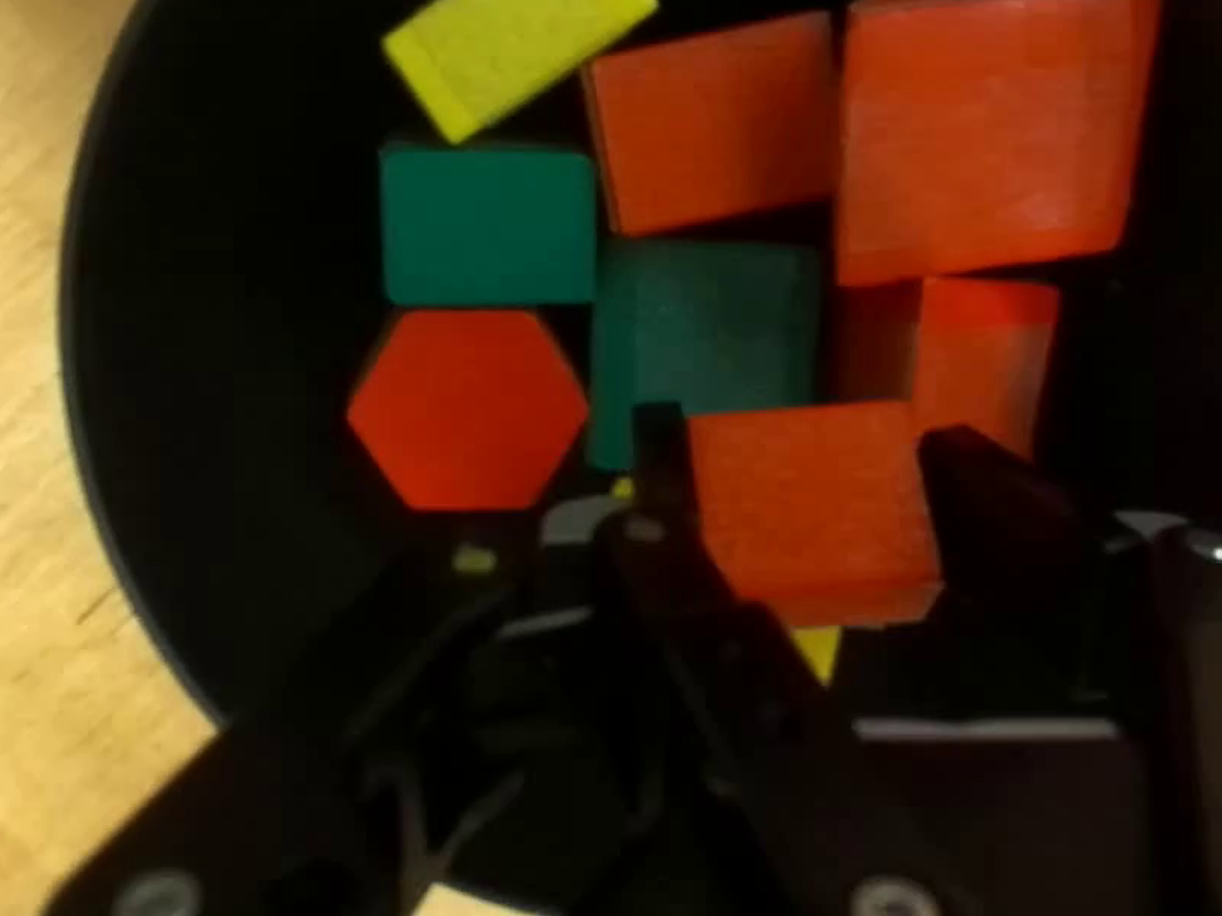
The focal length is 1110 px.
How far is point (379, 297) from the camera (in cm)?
20.6
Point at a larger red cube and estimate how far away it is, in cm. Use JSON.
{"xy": [992, 126], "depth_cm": 15.8}
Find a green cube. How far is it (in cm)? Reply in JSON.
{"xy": [710, 324], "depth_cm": 18.2}
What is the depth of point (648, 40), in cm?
19.9
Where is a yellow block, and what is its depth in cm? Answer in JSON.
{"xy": [524, 17], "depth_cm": 15.9}
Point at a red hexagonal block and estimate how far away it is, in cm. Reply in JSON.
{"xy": [468, 412], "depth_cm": 18.0}
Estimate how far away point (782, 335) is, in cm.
18.3
